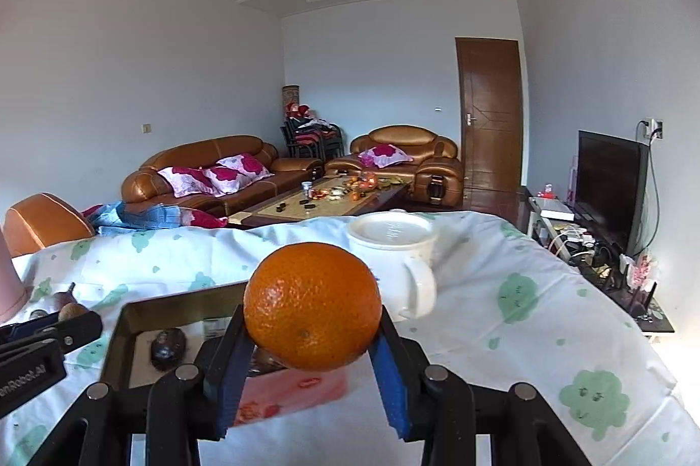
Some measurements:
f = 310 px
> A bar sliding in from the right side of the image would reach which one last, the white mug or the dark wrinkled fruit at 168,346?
The dark wrinkled fruit.
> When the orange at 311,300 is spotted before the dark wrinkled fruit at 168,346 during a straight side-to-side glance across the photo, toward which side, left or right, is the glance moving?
Left.
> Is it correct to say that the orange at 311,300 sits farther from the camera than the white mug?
No.
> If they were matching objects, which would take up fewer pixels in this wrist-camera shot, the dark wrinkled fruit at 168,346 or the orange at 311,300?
The dark wrinkled fruit.
